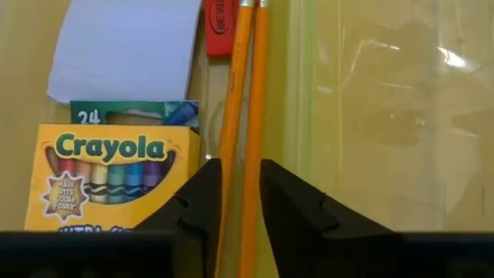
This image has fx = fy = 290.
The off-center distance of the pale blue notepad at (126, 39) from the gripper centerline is 6.0 cm to the left.
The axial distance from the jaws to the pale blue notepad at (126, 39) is 6.8 cm.
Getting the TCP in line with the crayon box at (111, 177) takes 5.6 cm to the left and 1.2 cm down.
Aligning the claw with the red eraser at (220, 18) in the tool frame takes 0.8 cm to the left and 5.3 cm up.
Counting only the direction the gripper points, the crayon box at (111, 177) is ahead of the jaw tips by 1.3 cm.
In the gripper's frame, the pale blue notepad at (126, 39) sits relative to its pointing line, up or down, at 4.2 cm up.
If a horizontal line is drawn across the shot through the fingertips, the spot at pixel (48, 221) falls below it.
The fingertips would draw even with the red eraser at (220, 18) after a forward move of 7.4 cm.
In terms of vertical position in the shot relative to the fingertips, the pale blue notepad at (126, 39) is further up.
